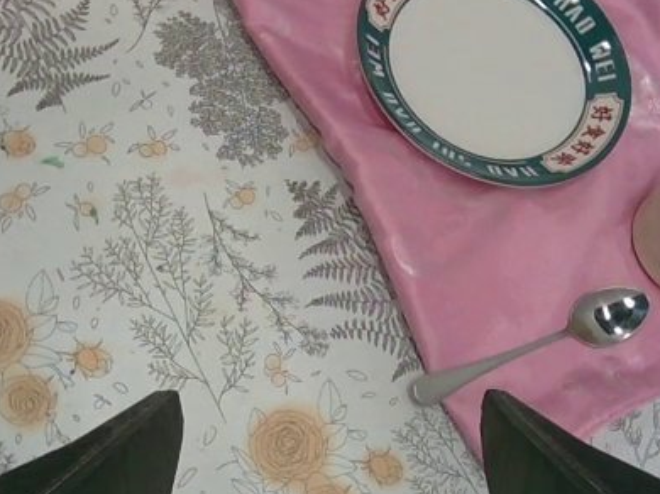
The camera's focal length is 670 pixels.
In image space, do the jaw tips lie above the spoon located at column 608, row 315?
No.
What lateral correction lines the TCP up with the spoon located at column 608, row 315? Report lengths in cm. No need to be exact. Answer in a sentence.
To line the gripper up with the spoon located at column 608, row 315, it needs to move 17 centimeters right.
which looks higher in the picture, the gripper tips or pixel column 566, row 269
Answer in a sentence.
Pixel column 566, row 269 is higher in the picture.
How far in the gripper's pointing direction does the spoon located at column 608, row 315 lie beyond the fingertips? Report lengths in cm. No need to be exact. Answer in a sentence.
The spoon located at column 608, row 315 lies ahead of the gripper tips, along the gripper axis, by 19 centimeters.
